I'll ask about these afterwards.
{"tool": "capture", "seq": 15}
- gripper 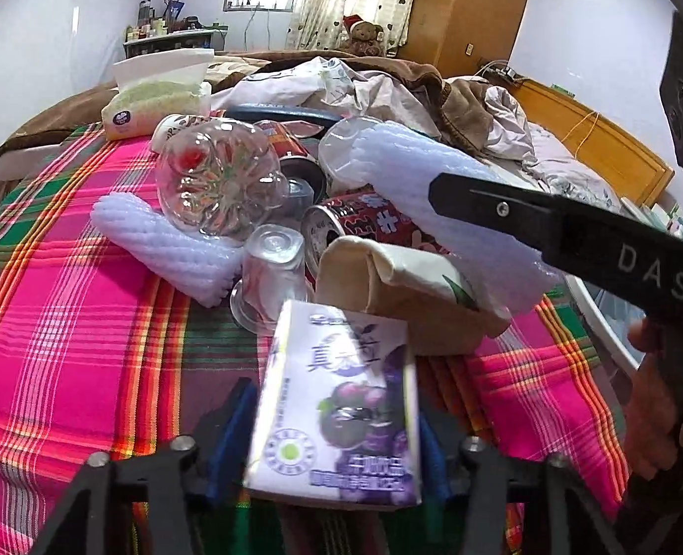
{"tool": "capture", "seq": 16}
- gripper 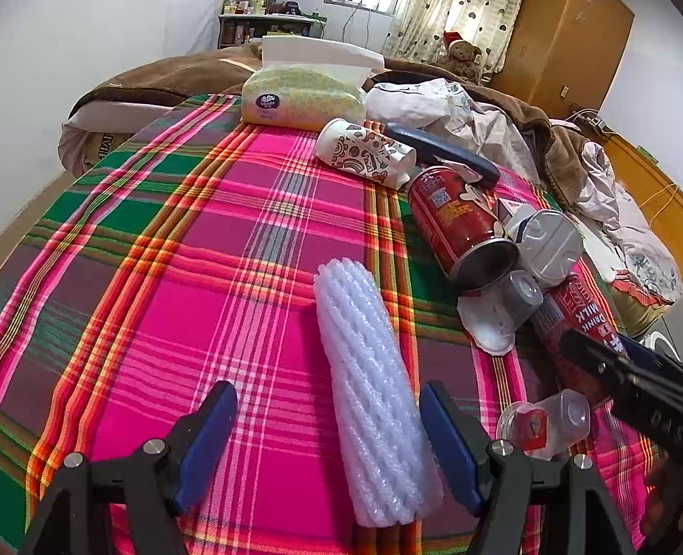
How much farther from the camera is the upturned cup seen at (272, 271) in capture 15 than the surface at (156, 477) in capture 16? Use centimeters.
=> 8.2 centimeters.
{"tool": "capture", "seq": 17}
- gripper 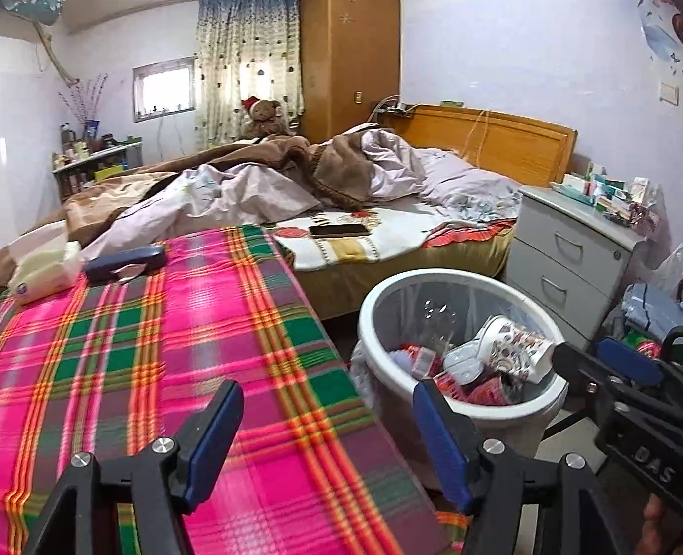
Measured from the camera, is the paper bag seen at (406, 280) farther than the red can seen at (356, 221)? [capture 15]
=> No.
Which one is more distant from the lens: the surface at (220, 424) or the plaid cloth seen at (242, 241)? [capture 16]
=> The plaid cloth seen at (242, 241).
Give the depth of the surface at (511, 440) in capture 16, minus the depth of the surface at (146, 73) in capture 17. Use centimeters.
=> -164.4 centimeters.
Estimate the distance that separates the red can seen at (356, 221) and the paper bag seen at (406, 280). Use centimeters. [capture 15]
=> 5.2 centimeters.
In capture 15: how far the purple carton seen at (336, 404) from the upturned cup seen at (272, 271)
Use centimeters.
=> 7.0 centimeters.
